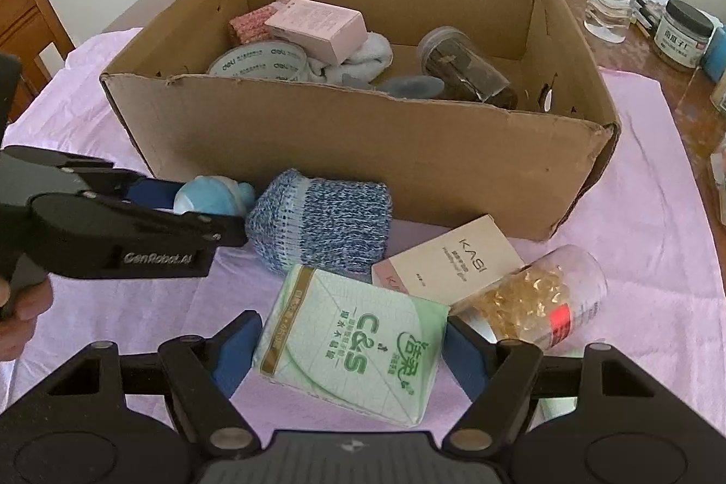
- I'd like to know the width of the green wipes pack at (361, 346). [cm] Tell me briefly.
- Just about 5.8 cm.
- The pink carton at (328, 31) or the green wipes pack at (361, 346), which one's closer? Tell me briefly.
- The green wipes pack, I think.
